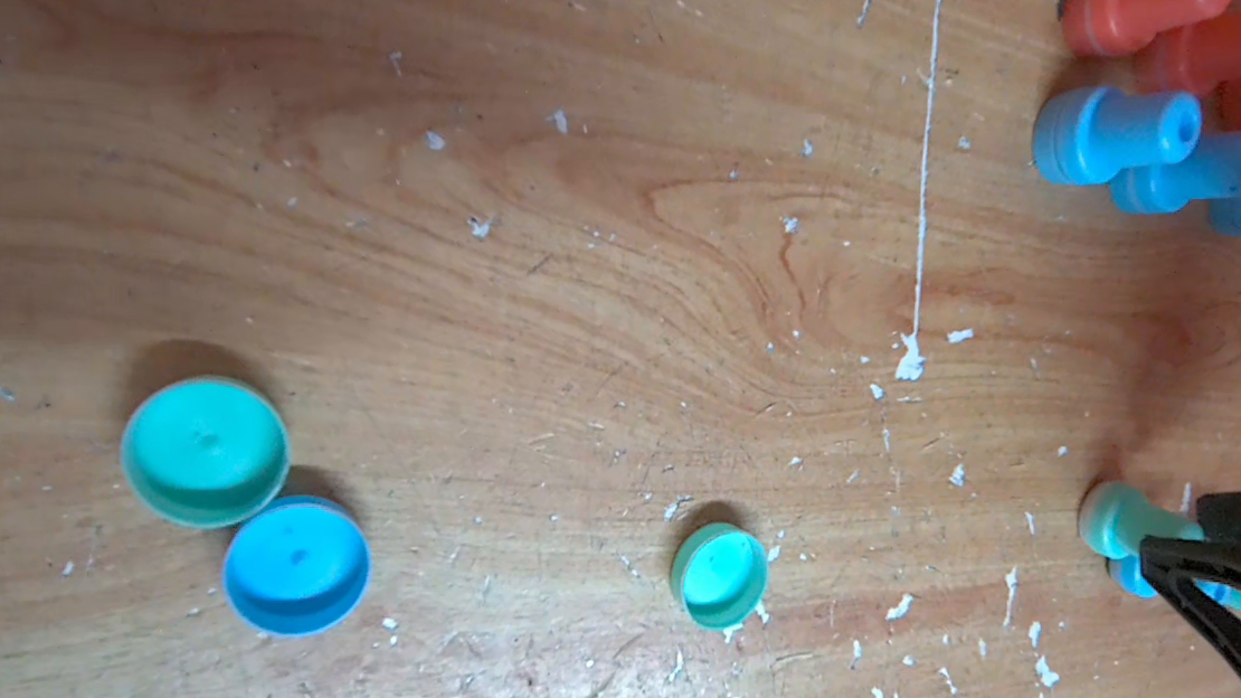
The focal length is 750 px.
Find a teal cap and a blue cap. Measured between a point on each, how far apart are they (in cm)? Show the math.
Teal cap: pixel (208, 434), depth ≈ 14.4 cm
Blue cap: pixel (297, 555), depth ≈ 15.6 cm
Difference in the image plane ≈ 2.6 cm
Depth difference = 15.6 − 14.4 = 1.2 cm
Total distance = √(difference in the image plane² + depth difference²) = √(2.6² + 1.2²) = 2.9 cm
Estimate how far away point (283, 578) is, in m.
0.16
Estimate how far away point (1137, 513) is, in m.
0.27
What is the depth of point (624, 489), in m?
0.19
